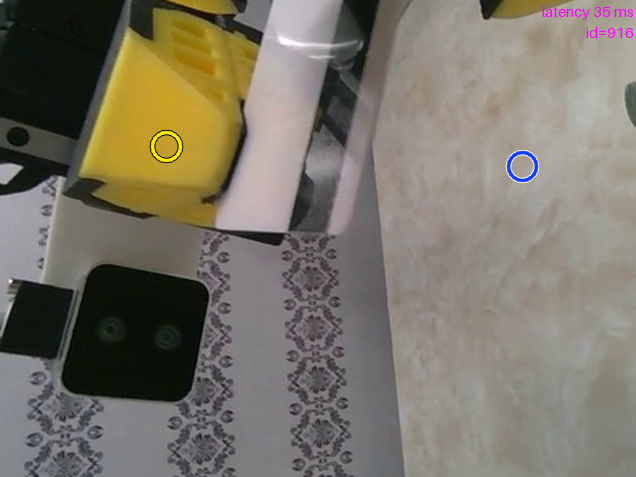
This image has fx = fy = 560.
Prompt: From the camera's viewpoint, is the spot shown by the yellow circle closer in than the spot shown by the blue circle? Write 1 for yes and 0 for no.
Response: 1

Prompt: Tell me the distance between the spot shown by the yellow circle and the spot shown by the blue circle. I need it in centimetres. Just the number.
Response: 31.1

